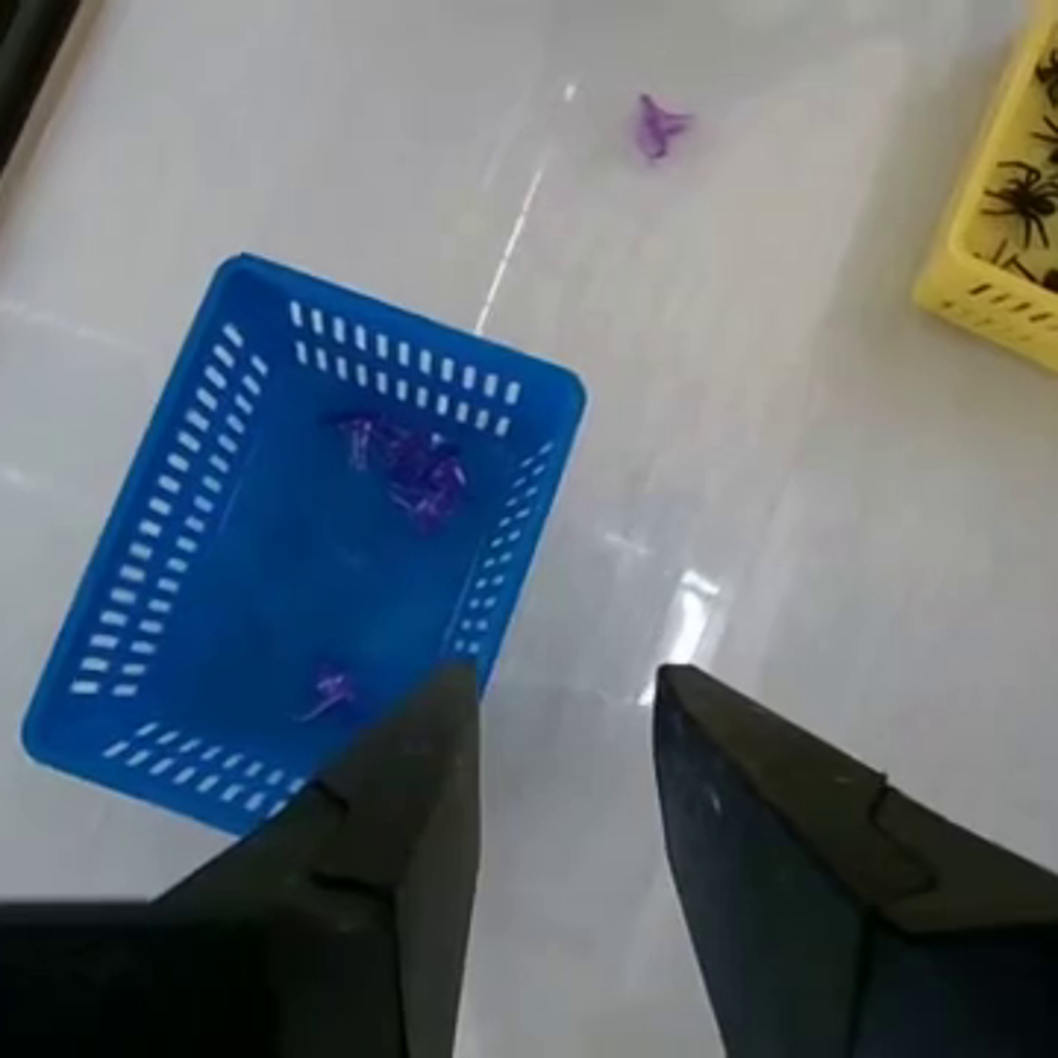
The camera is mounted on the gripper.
Suppose a camera move to centre the blue basket at (263,577) is too small. Which side of centre will the blue basket at (263,577) still be on, right or left? Answer: Left
Scanning sideways across the image, starting from which edge, right or left, would the blue basket at (263,577) turn up sooner? Answer: Left
